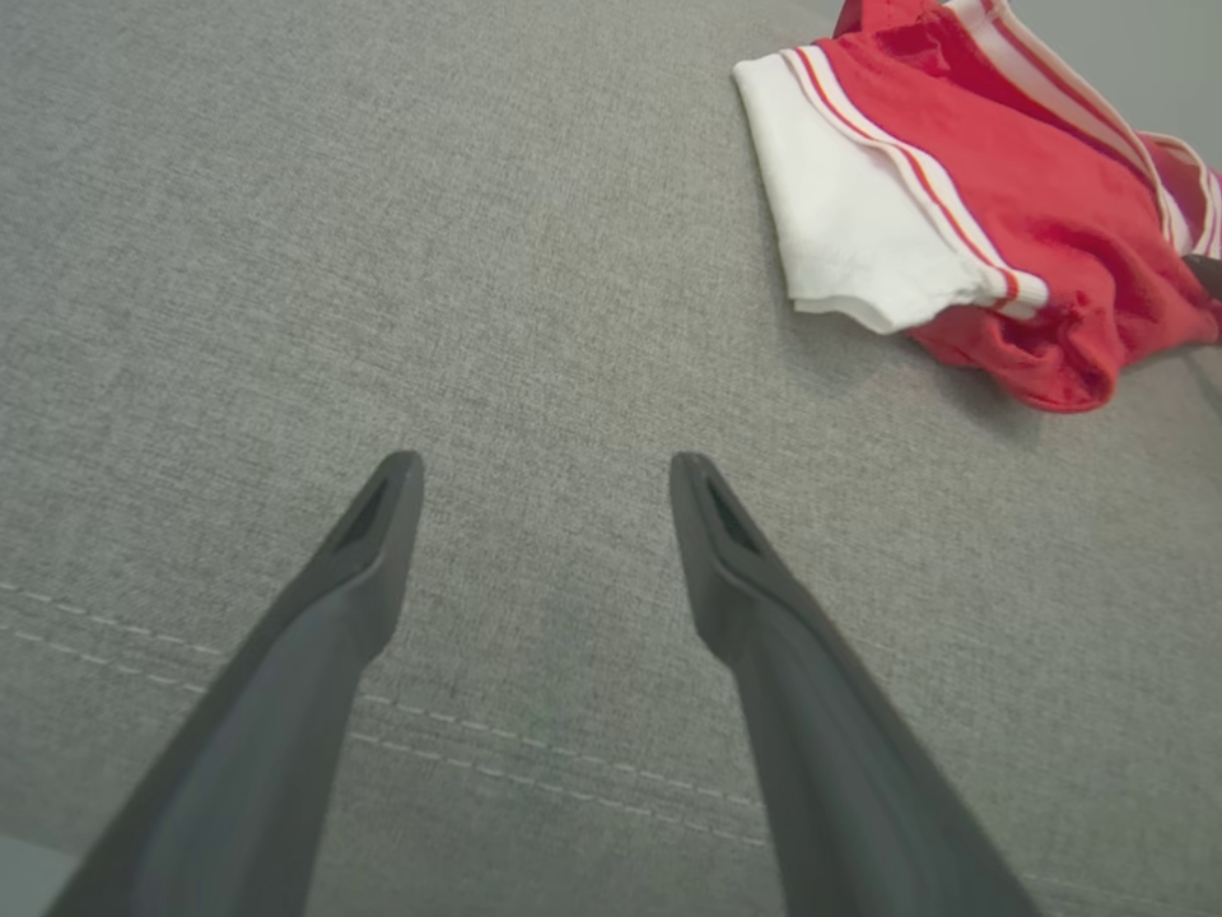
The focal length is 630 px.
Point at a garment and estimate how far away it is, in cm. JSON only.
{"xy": [993, 220], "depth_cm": 18.6}
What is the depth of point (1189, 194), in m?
0.249
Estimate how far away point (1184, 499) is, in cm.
18.8
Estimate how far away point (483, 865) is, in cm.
12.1
